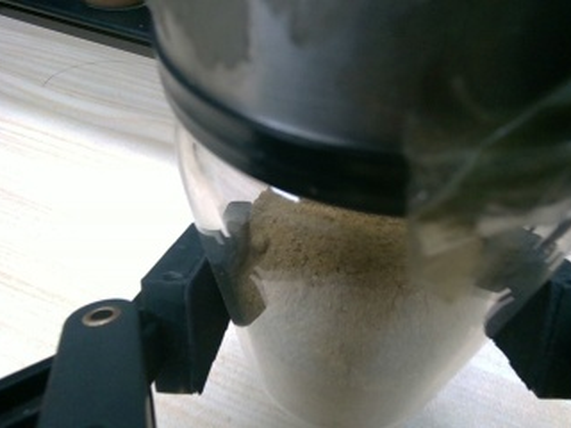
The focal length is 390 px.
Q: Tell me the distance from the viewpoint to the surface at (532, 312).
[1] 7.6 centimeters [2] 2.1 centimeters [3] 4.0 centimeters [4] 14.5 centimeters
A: 1
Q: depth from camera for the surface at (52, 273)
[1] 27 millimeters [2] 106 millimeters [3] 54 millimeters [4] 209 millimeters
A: 4
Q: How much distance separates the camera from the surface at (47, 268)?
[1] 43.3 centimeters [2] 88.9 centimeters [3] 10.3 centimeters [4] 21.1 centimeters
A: 4
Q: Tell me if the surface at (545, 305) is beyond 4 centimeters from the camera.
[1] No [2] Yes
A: 2
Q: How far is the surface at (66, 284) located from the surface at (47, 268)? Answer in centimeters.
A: 1.6 centimeters
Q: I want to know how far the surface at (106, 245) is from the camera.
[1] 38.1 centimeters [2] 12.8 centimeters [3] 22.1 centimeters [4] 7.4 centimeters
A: 3
